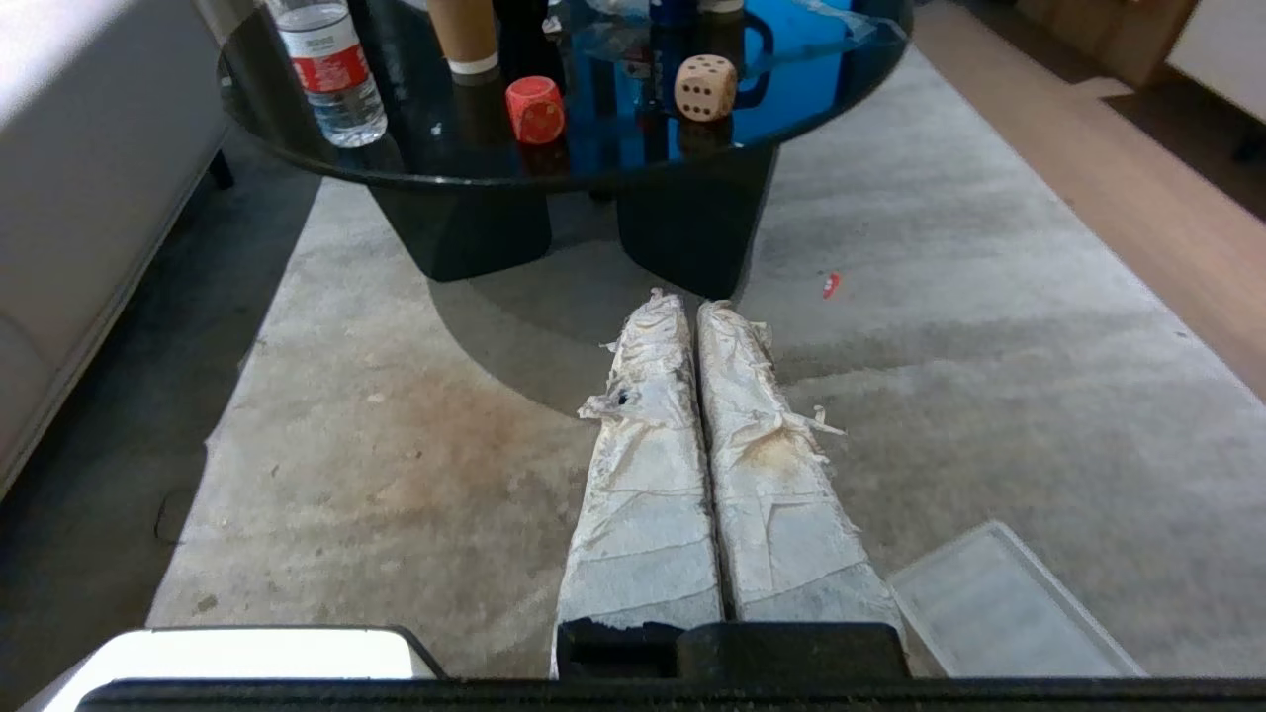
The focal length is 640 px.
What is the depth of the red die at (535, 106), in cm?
59.4
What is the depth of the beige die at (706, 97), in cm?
61.1
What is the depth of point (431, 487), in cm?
88.1
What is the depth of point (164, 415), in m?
1.012
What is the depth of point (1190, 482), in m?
0.814
